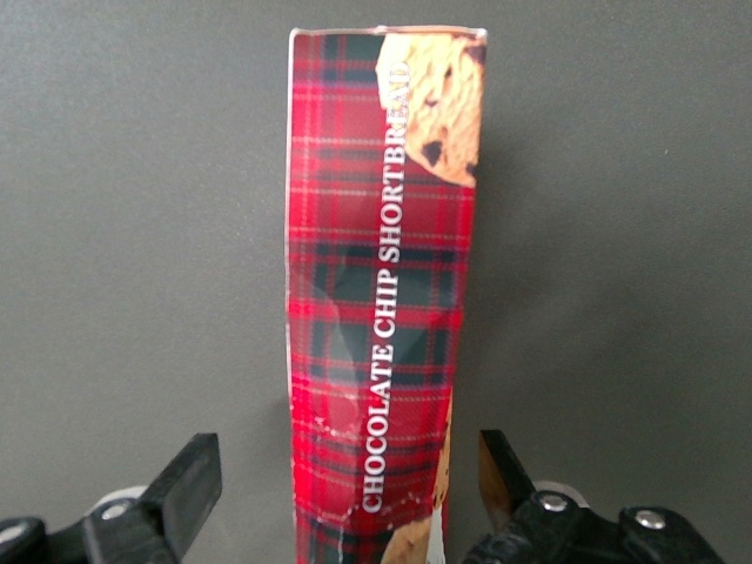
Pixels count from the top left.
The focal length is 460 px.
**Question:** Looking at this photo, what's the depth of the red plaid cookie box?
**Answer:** 9.1 cm

